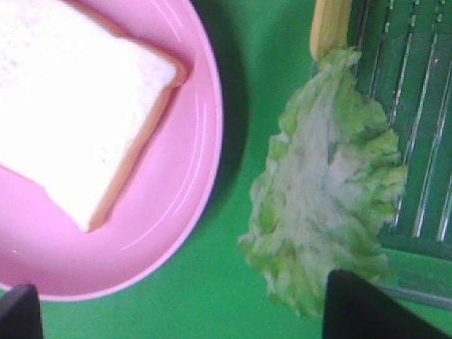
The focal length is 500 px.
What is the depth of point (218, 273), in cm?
29.2
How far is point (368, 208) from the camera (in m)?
0.240
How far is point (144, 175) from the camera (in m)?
0.293
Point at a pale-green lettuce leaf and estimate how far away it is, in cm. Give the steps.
Location: (324, 212)
Endpoints: (297, 314), (355, 82)
Size in pixels = √((355 - 297)² + (314 - 82)²) = 239 px
Actual size ≈ 11.7 cm
Depth = focal length × actual size / size in pixels = 500 × 11.7 / 239 = 24.5 cm
